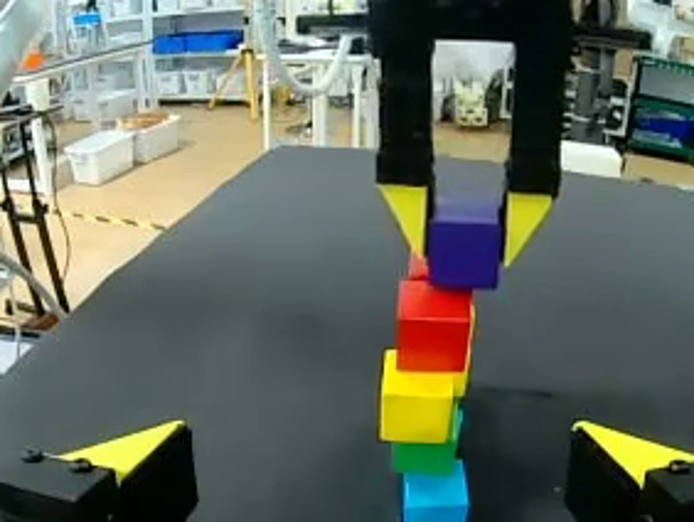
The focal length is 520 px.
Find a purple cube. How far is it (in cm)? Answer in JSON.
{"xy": [468, 227], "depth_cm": 20.8}
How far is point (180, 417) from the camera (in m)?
0.298
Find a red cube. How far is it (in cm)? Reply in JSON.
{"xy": [429, 313], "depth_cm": 21.3}
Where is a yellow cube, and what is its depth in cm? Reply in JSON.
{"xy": [414, 400], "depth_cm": 21.1}
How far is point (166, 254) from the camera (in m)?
0.480
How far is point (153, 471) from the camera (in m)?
0.086
